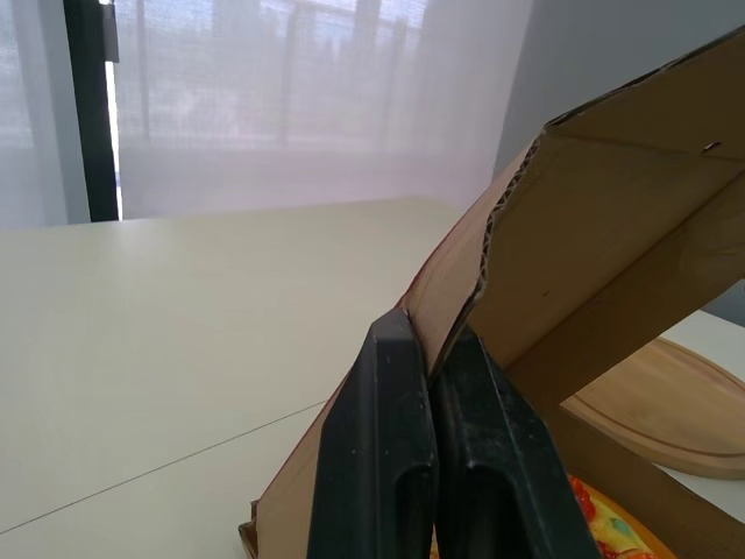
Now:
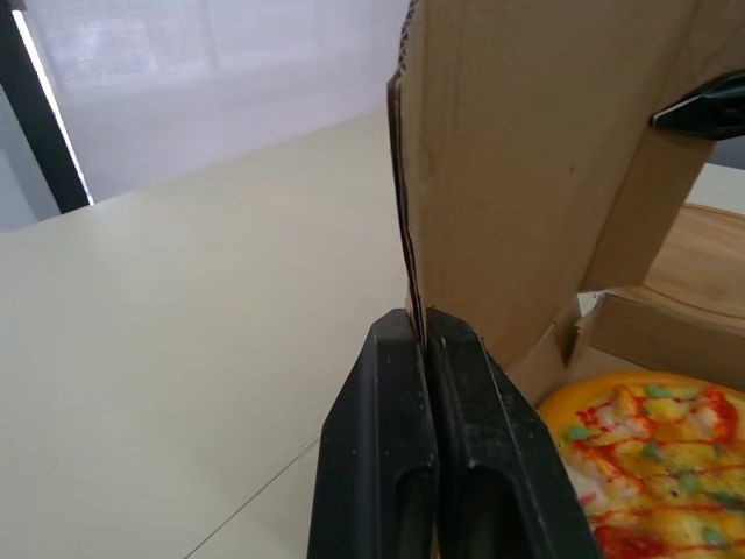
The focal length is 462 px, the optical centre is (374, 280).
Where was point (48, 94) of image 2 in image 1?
[112, 127]
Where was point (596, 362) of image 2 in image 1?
hidden
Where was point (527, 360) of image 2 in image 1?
hidden
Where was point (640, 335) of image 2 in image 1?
hidden
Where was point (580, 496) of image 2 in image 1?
hidden
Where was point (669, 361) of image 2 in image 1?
hidden
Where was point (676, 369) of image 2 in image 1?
hidden
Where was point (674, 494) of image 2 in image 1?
out of view
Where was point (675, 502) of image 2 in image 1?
out of view
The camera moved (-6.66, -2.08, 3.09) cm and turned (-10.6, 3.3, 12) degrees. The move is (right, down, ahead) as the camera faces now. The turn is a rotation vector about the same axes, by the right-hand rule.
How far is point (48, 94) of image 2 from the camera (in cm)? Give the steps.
Same point in image 1: (112, 127)
Lens distortion: small
Without the rotation = (112, 127) rotated by (10.6, -3.3, -12) degrees = (15, 87)
Disparity in x = 15 - 48 = -33 px
Pixels from centre = 15 - 374 = -359 px
Depth = (focal length · move right - pixels from centre · move ahead) / disparity = (462 · (-6.66) - (-359) · 3.09) / (-33) = (-3076.92 - (-1109.31)) / (-33) = -1967.61 / (-33) = 59.6 cm
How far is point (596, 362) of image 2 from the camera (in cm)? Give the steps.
Same point in image 1: hidden, so can't triangulate
Depth ≈ 28.9 cm
